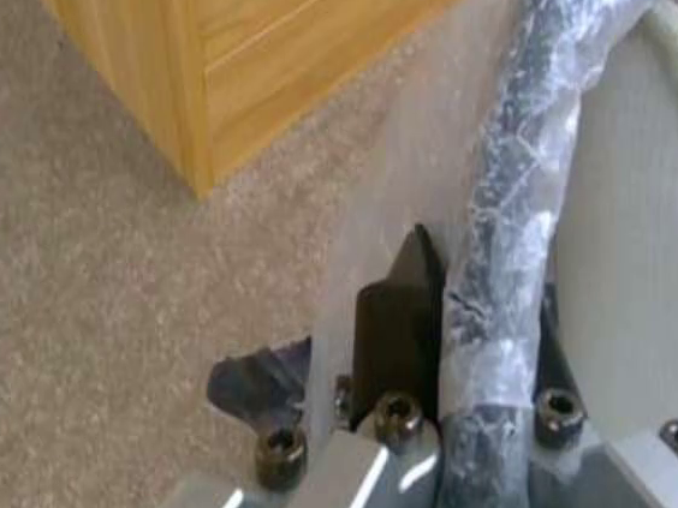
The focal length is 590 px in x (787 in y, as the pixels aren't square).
distance camera the point at <7, 339>
I need it in inches.
=> Looks like 16.4 inches.
Estimate how far from the lens the point at <148, 482> is. I need it in inches.
=> The point at <148, 482> sits about 14.9 inches away.
Under 1 inch from the camera, the point at <634, 497>?
=> no
How far does the point at <70, 207> lie from the point of view of this shot in inches?
=> 18.7 inches.
Q: distance between the point at <634, 497> and the point at <291, 288> in inches?
=> roughly 15.2 inches
I want to know how far the point at <291, 288> is from the camera. I need it in inches.
=> Somewhere near 17.9 inches.
Range to the point at <46, 130> in inches?
=> It's roughly 20.0 inches from the lens.
Depth reading at the point at <647, 477> in inches?
=> 3.0 inches or so.
